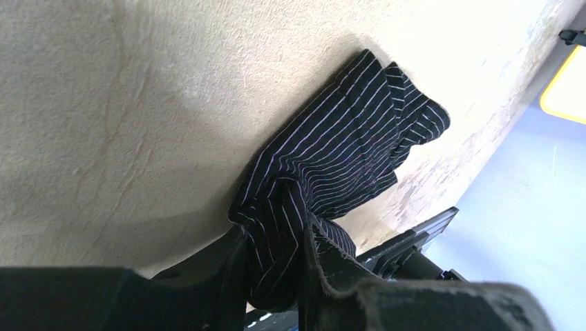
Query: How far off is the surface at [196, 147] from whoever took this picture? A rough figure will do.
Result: about 106 mm
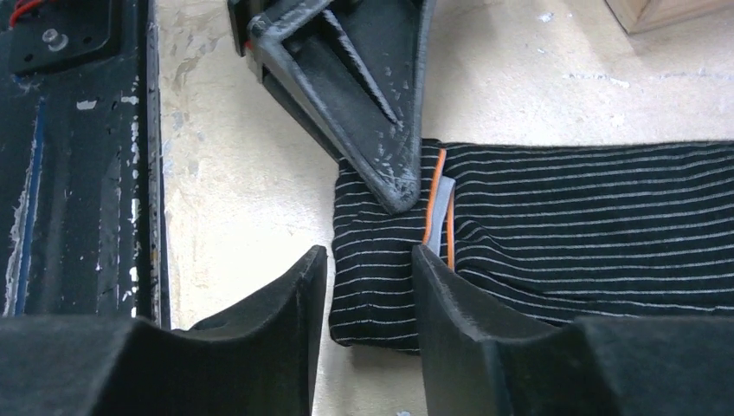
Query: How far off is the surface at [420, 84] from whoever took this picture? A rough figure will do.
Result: about 147 mm
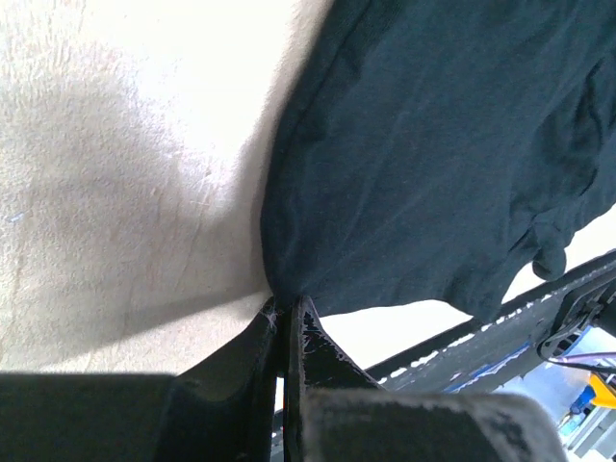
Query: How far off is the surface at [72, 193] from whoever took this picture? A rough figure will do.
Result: about 103 mm
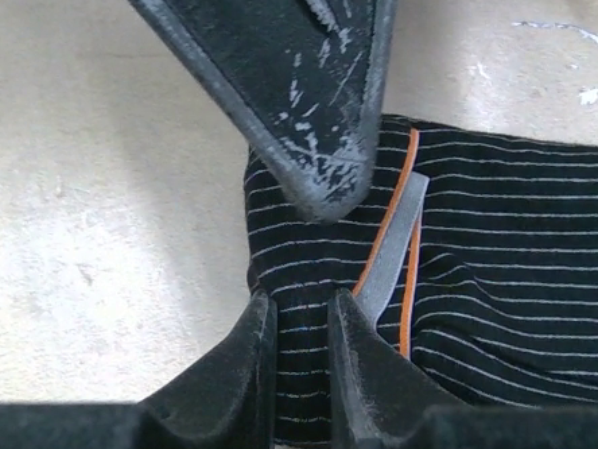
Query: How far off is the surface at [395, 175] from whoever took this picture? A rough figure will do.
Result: about 166 mm
